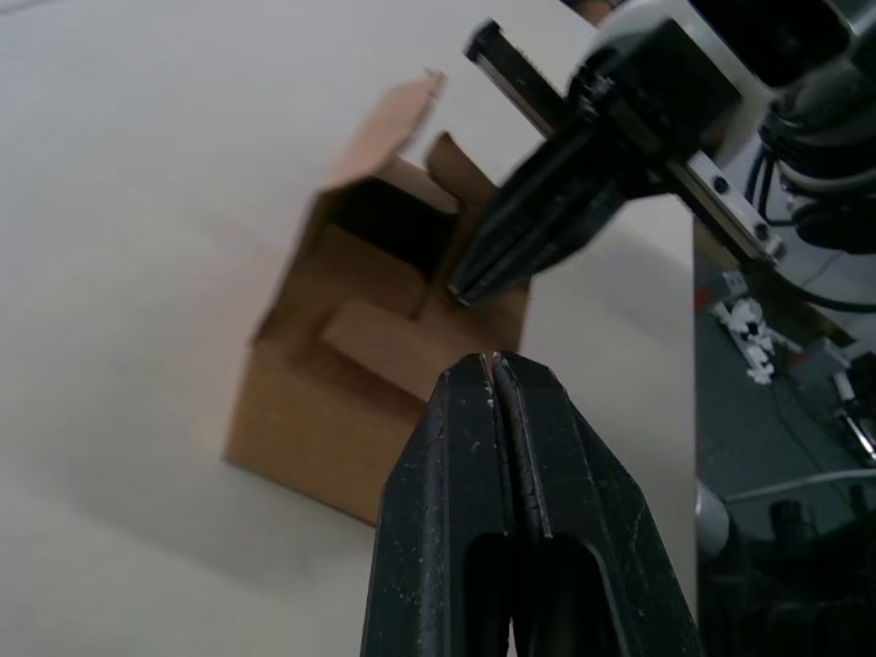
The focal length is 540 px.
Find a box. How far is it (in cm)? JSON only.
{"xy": [360, 331], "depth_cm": 14.3}
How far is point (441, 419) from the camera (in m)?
0.07
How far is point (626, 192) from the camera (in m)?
0.17
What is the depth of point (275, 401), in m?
0.14
